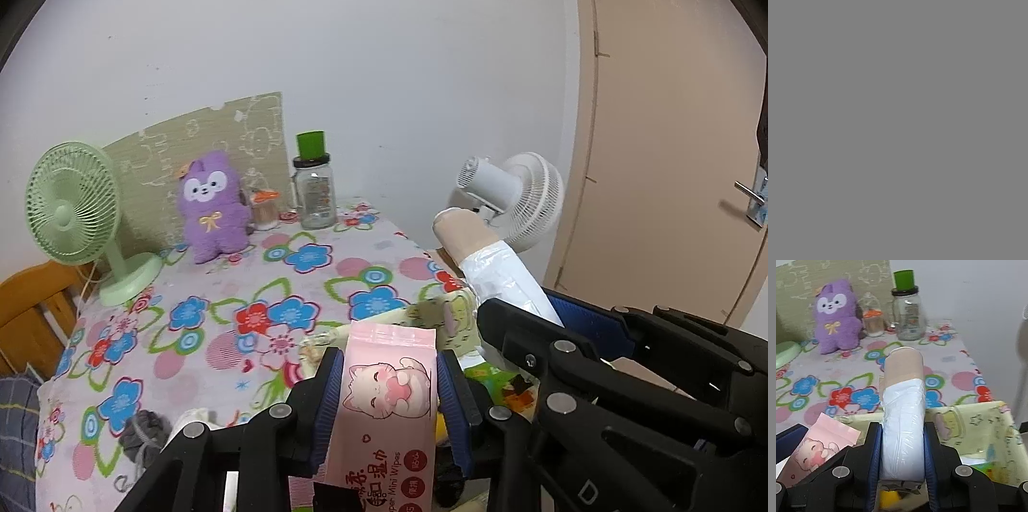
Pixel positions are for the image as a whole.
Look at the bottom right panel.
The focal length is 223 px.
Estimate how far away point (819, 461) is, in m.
0.13
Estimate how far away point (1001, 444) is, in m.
0.20
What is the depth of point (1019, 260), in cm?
59.7
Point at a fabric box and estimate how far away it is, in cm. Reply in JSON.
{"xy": [996, 415], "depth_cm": 22.4}
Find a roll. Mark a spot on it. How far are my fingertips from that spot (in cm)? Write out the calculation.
Where the fingertips would meet: at (902, 434), depth: about 12.9 cm
Roll: at (903, 415), depth: about 11.6 cm
Forward = object depth - fingertip depth = 11.6 - 12.9 = -1.3 cm
Right of the fingertips: about 0.0 cm
Down from the fingertips: about -1.4 cm
Straight-line distance = sqrt(forward^2 + right^2 + down^2) = sqrt((-1.3)^2 + 0.0^2 + (-1.4)^2) = 1.9 cm
